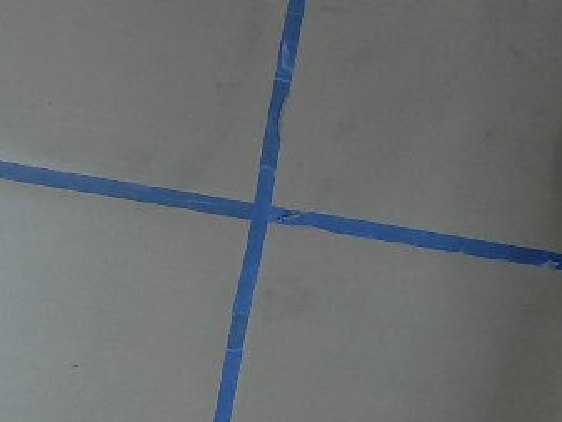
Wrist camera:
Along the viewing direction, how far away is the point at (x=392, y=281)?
~47.6 cm
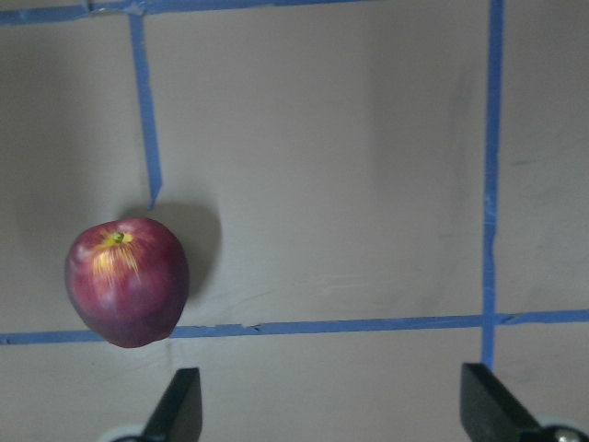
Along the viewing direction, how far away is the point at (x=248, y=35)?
~29.2 cm
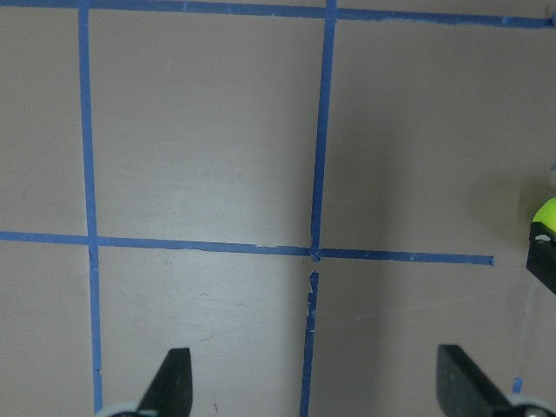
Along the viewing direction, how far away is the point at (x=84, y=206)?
~43.0 cm
